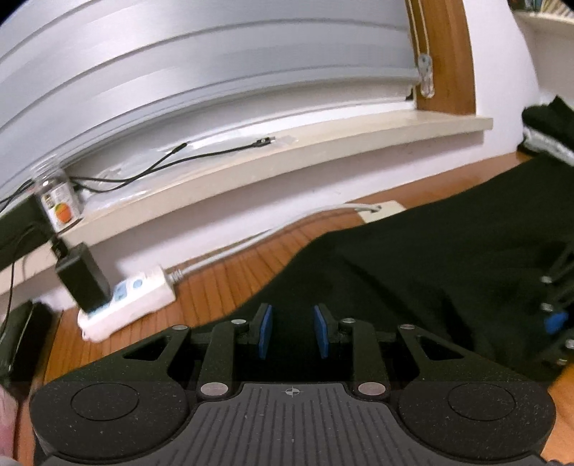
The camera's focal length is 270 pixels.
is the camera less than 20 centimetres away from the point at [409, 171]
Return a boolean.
False

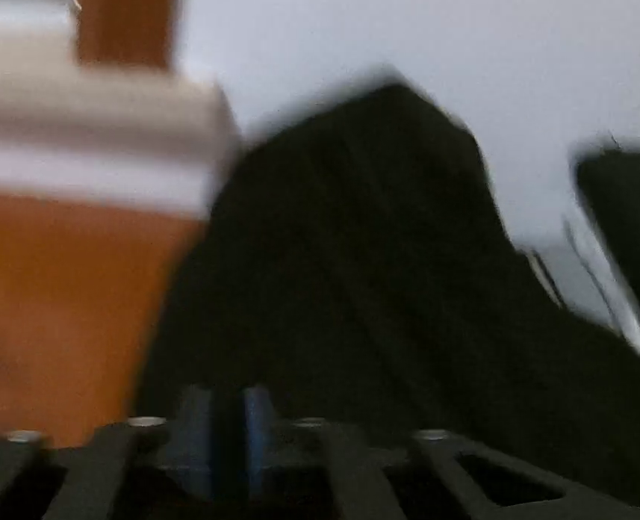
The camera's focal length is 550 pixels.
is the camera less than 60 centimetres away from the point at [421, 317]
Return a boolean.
True

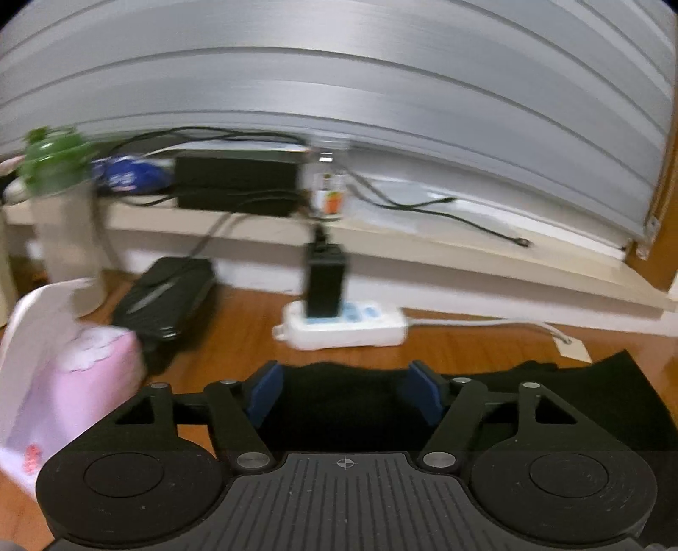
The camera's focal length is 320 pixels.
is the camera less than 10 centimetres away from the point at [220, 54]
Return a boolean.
False

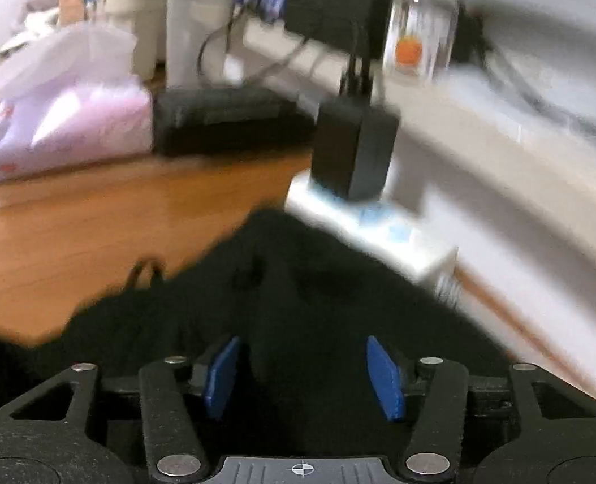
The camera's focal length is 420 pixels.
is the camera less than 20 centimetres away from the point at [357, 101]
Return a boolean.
False

